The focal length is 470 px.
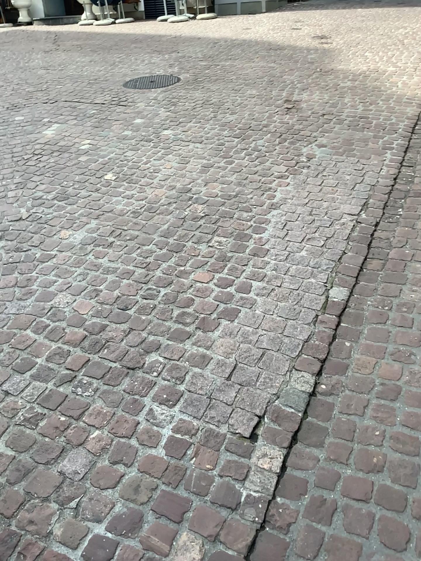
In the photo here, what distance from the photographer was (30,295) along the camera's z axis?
95.4 inches

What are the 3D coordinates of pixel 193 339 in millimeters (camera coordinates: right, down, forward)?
(-73, 287, 2051)

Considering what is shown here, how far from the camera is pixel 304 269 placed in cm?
244

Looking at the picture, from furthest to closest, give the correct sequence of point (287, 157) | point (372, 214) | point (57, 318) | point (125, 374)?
point (287, 157) > point (372, 214) > point (57, 318) > point (125, 374)

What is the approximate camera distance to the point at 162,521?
140cm

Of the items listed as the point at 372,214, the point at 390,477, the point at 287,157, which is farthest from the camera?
the point at 287,157

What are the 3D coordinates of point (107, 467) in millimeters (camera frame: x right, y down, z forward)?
(-343, 646, 1566)

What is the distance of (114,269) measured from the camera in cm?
255

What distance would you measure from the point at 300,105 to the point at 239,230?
8.41ft

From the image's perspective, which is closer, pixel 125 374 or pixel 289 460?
pixel 289 460

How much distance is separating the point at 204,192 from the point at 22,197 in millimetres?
1352

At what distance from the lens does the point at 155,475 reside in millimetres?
1529

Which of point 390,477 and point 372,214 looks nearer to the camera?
point 390,477

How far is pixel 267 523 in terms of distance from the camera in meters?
1.38

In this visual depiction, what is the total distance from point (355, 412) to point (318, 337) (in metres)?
0.42

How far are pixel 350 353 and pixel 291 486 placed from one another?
66cm

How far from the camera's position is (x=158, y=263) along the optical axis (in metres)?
2.58

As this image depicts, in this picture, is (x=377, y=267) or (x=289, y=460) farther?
(x=377, y=267)

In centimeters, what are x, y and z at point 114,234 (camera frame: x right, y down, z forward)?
(-59, -24, 286)

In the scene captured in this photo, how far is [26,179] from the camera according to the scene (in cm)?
369

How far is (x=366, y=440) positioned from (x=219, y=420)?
508 millimetres

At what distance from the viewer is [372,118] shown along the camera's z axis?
14.1ft

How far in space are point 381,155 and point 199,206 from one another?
60.9 inches
